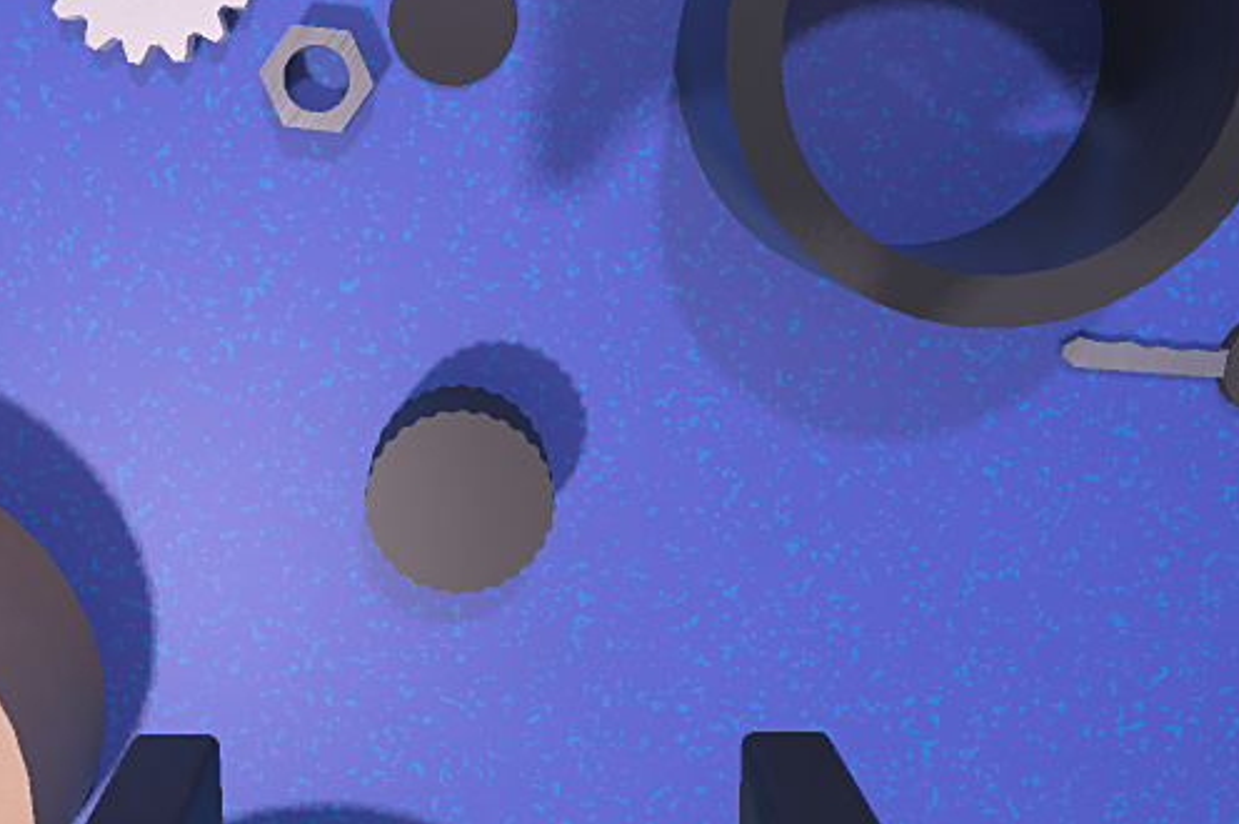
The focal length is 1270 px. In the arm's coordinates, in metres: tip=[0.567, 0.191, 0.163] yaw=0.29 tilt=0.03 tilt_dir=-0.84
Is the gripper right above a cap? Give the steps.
Cap: at (460, 490)
Going straight down, the gripper lands at: (470, 480)
Gap right in the picture: about -0.002 m
Gap up in the picture: about -0.003 m
Picture right, in the arm's axes = (cos(yaw), sin(yaw)) = (cos(0.29), sin(0.29)) = (0.958, 0.286)
Picture up, in the arm's axes = (-sin(yaw), cos(yaw)) = (-0.286, 0.958)
Move = gap right * picture right + gap up * picture up = -0.002 * (0.958, 0.286) + (-0.003) * (-0.286, 0.958) = (-0.001, -0.003) m
Target = tip + move = (0.567, 0.191) + (-0.001, -0.003) = (0.566, 0.188) m
Distance to move = sqrt((-0.001)^2 + (-0.003)^2) = 0.003 m
Lined up (within 0.02 m)? 0.003 < 0.02, so yes
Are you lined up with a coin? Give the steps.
Coin: at (453, 21)
Going straight down, the gripper lands at: (470, 480)
Gap right in the picture: about -0.002 m
Gap up in the picture: about 0.087 m
Picture right, in the arm's axes = (cos(yaw), sin(yaw)) = (cos(0.29), sin(0.29)) = (0.958, 0.286)
Picture up, in the arm's axes = (-sin(yaw), cos(yaw)) = (-0.286, 0.958)
Move = gap right * picture right + gap up * picture up = -0.002 * (0.958, 0.286) + 0.087 * (-0.286, 0.958) = (-0.027, 0.083) m
Target = tip + move = (0.567, 0.191) + (-0.027, 0.083) = (0.540, 0.274) m
Distance to move = sqrt((-0.027)^2 + 0.083^2) = 0.087 m
Lined up (within 0.02 m)? 0.087 >= 0.02, so no
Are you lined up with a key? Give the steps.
Key: at (1217, 363)
Going straight down, the gripper lands at: (470, 480)
Gap right in the picture: about 0.154 m
Gap up in the picture: about 0.018 m
Picture right, in the arm's axes = (cos(yaw), sin(yaw)) = (cos(0.29), sin(0.29)) = (0.958, 0.286)
Picture up, in the arm's axes = (-sin(yaw), cos(yaw)) = (-0.286, 0.958)
Move = gap right * picture right + gap up * picture up = 0.154 * (0.958, 0.286) + 0.018 * (-0.286, 0.958) = (0.142, 0.061) m
Target = tip + move = (0.567, 0.191) + (0.142, 0.061) = (0.709, 0.252) m
Distance to move = sqrt(0.142^2 + 0.061^2) = 0.155 m
Lined up (within 0.02 m)? 0.155 >= 0.02, so no
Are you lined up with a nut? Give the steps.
Nut: at (286, 61)
Going straight down, the gripper lands at: (470, 480)
Gap right in the picture: about -0.035 m
Gap up in the picture: about 0.080 m
Picture right, in the arm's axes = (cos(yaw), sin(yaw)) = (cos(0.29), sin(0.29)) = (0.958, 0.286)
Picture up, in the arm's axes = (-sin(yaw), cos(yaw)) = (-0.286, 0.958)
Move = gap right * picture right + gap up * picture up = -0.035 * (0.958, 0.286) + 0.080 * (-0.286, 0.958) = (-0.056, 0.067) m
Target = tip + move = (0.567, 0.191) + (-0.056, 0.067) = (0.511, 0.258) m
Distance to move = sqrt((-0.056)^2 + 0.067^2) = 0.087 m
Lined up (within 0.02 m)? 0.087 >= 0.02, so no
